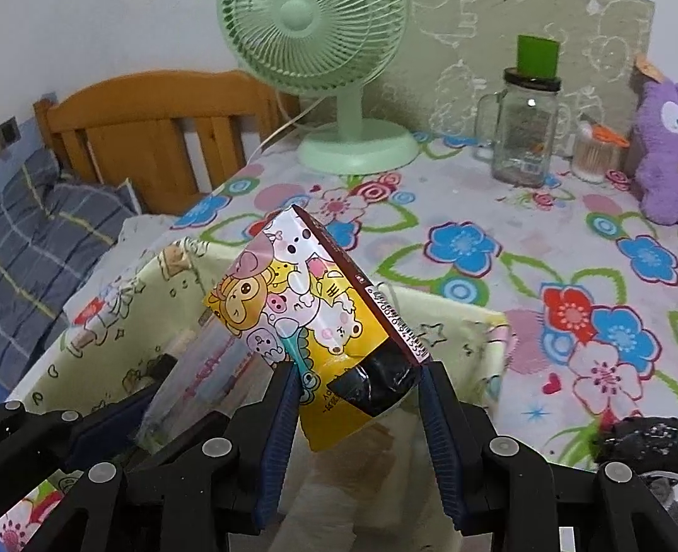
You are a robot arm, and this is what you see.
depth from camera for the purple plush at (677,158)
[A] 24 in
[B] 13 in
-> B
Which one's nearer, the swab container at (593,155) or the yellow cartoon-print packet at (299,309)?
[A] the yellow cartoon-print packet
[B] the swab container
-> A
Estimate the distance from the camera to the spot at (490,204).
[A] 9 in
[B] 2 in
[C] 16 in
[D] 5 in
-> C
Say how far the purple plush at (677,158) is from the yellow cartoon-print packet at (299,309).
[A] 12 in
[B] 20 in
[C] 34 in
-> B
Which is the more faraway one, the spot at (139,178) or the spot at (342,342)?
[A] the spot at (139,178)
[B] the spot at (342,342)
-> A
